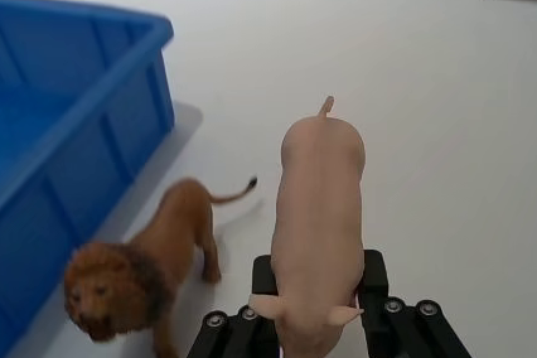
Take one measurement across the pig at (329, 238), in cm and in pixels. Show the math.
Actual size ≈ 2.9 cm
Endpoints: (275, 228), (362, 245)
Size in pixels = √((362 − 275)² + (245 − 228)²) = 89 px
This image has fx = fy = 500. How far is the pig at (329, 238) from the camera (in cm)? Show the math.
Distance from the camera = focal length × actual size / size in pixels = 500 × 2.9 / 89 = 16.3 cm
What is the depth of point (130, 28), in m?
0.29
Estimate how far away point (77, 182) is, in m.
0.23
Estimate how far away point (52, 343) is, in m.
0.22
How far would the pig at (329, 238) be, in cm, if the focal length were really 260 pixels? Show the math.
Distance from the camera = focal length × actual size / size in pixels = 260 × 2.9 / 89 = 8.5 cm
